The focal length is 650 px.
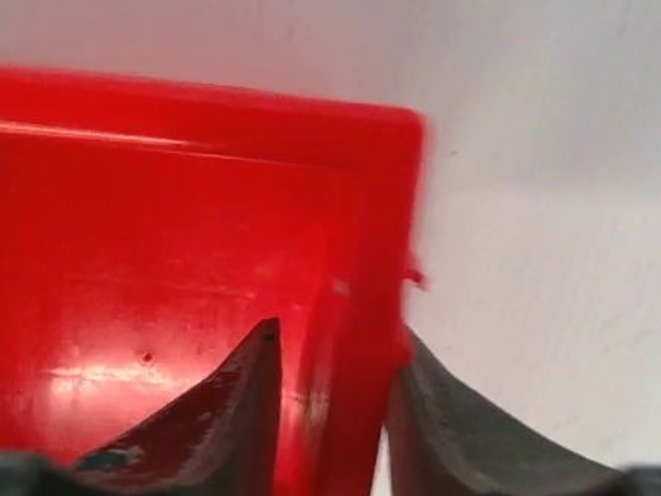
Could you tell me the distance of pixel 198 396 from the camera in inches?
3.84

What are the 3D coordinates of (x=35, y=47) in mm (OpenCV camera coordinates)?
(-73, -49, 160)

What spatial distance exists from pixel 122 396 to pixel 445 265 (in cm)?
10.1

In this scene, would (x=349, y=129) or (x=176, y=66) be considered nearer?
(x=349, y=129)

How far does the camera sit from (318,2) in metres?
0.16

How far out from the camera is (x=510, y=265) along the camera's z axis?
0.18m

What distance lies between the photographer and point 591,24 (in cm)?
16.0

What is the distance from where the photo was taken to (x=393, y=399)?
0.369 ft

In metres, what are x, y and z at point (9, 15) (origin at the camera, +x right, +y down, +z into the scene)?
(-0.078, -0.056, 0.157)

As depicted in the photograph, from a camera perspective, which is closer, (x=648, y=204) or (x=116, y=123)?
(x=116, y=123)

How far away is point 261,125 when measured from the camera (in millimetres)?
93

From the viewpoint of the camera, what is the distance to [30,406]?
0.18m

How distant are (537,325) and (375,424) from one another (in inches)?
3.75

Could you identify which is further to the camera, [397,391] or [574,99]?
[574,99]

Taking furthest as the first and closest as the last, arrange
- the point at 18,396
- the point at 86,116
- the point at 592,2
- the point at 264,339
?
the point at 18,396 → the point at 592,2 → the point at 264,339 → the point at 86,116

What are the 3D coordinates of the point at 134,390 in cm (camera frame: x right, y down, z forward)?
(-5.7, 4.2, 18.9)

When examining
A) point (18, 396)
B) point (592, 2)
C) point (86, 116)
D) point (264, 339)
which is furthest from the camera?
point (18, 396)

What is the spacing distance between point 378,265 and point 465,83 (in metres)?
0.08

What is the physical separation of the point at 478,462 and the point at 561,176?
0.12 metres

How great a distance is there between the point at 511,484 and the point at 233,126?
0.06m

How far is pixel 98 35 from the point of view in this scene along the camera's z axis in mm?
160

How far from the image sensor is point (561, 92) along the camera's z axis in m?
0.17

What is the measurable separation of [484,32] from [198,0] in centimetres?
7.1
